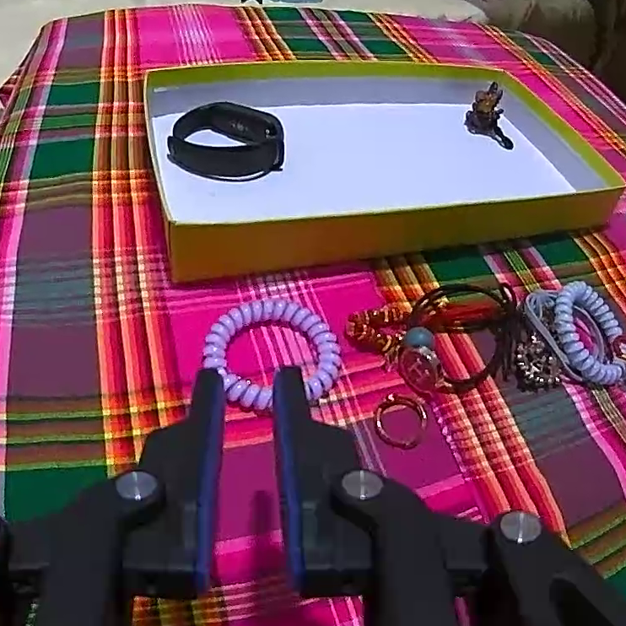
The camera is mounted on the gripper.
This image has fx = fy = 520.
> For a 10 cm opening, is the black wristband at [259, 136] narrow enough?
Yes.
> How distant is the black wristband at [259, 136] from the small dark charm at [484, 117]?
~16.8 cm.
